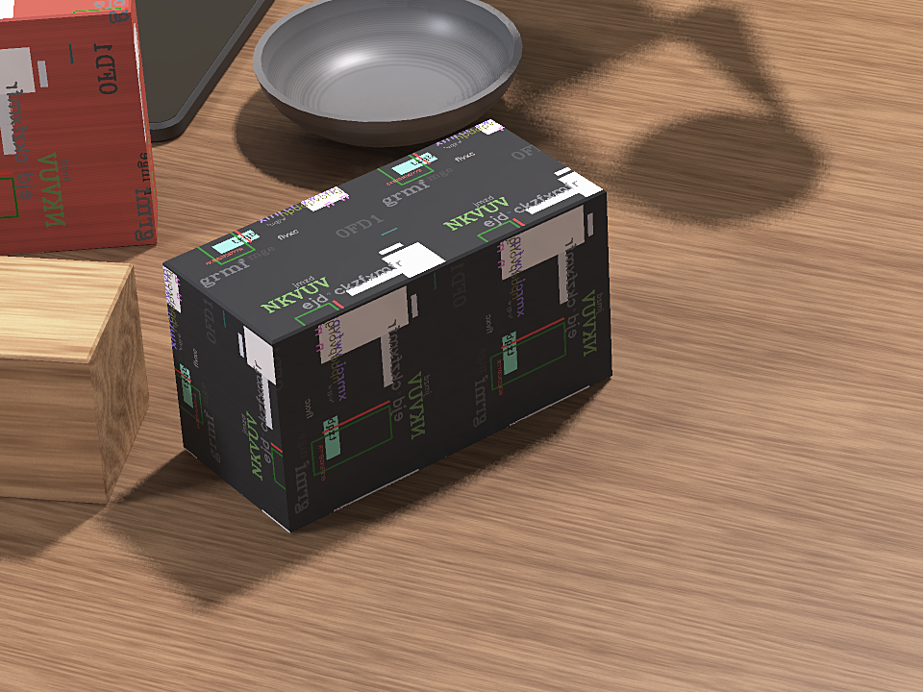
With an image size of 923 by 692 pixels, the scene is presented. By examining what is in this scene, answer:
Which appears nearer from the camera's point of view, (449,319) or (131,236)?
(449,319)

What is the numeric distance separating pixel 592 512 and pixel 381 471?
0.222ft

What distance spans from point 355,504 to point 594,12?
0.317 meters

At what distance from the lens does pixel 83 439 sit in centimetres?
113.7

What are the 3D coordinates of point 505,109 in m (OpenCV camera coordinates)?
(0.016, -0.087, 1.339)

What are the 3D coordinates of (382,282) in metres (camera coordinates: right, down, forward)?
(-0.024, -0.019, 1.117)

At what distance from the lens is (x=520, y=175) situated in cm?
116.4

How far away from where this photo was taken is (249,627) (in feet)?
3.600

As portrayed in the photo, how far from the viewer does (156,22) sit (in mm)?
1389

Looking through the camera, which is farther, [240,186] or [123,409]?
[240,186]

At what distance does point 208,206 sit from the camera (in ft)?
4.246

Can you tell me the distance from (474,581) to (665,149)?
0.255 meters

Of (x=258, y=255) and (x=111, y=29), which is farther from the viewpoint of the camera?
(x=111, y=29)

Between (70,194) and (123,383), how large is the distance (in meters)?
0.121

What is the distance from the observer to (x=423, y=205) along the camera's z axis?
3.779 ft

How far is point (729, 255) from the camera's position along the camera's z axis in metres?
1.252

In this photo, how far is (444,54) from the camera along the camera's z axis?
1.360 metres

